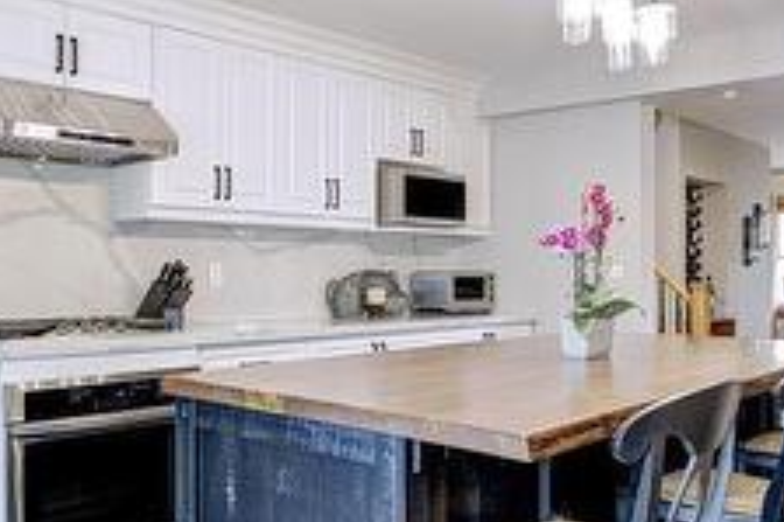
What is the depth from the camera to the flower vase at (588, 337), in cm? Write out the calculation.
Edge pixels: (561, 339), (613, 339)
True size across the line of sight ≈ 15.8 cm
Size in pixels = 613 − 561 = 52 px
Focal length ≈ 910 px
Distance = focal length × true size / size in pixels = 910 × 15.8 / 52 = 276.5 cm
